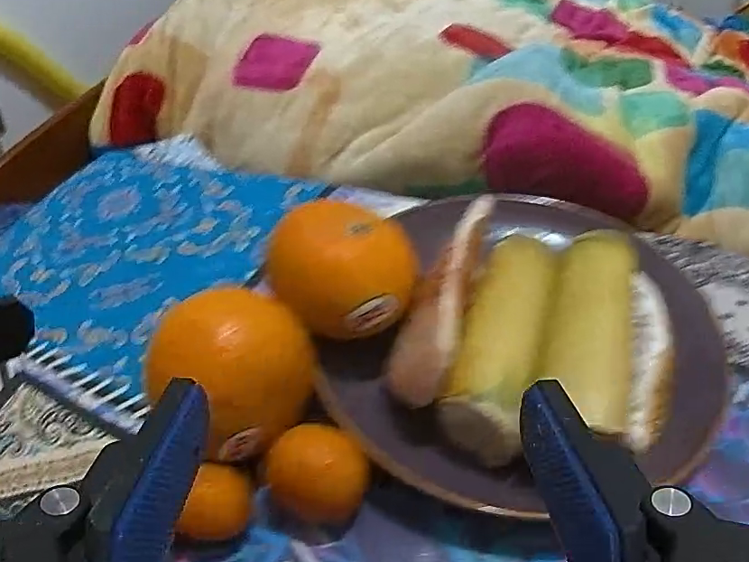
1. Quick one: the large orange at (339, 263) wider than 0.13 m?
No
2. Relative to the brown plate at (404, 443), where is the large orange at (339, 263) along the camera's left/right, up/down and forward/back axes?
Left 0.024 m, up 0.067 m, forward 0.012 m
